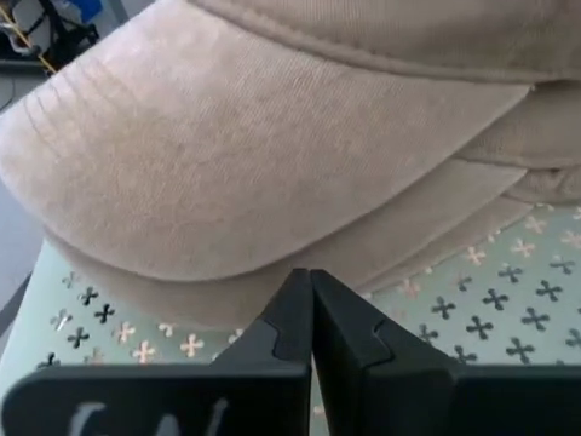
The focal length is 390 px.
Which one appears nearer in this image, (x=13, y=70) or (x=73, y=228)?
(x=73, y=228)

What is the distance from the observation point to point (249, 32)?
104mm

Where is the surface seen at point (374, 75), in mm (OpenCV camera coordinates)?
(22, -37, 102)

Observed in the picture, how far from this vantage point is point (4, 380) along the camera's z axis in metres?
0.122

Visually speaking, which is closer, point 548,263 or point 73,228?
point 73,228

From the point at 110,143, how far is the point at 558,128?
0.128m

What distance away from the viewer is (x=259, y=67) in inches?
4.03

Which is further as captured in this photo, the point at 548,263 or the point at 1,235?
the point at 1,235

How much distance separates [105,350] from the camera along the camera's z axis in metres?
0.124

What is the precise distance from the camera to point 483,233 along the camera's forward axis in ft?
0.429

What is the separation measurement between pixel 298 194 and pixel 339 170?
0.041 ft

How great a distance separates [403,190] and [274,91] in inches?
1.82

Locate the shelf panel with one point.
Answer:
[564,302]

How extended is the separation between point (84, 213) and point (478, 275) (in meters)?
0.117

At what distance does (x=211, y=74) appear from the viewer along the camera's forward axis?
10.4 centimetres

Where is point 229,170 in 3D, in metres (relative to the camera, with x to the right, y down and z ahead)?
(-0.016, -0.012, 0.102)

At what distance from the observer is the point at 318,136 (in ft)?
0.338

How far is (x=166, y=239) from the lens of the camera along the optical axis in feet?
0.334
